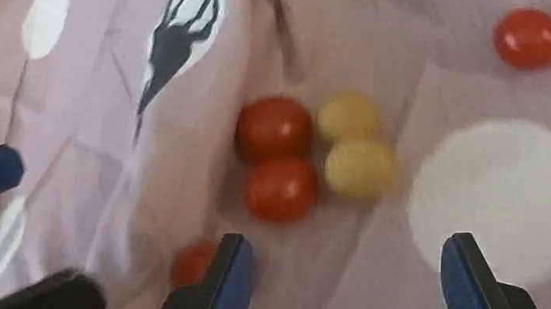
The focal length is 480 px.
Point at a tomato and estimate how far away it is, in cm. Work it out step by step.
Pixel: (280, 189)
Opposite edges: (244, 190), (317, 190)
Size in pixels = 317 − 244 = 73 px
True size ≈ 2.8 cm
Depth = focal length × true size ÷ size in pixels = 480 × 2.8 ÷ 73 = 18.4 cm
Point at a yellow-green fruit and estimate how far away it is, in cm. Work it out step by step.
Pixel: (359, 168)
Opposite edges: (325, 164), (398, 173)
Size in pixels = √((398 − 325)² + (173 − 164)²) = 74 px
True size ≈ 2.7 cm
Depth = focal length × true size ÷ size in pixels = 480 × 2.7 ÷ 74 = 17.5 cm
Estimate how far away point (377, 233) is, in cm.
18.0
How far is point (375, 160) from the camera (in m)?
0.177
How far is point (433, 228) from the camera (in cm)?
17.5
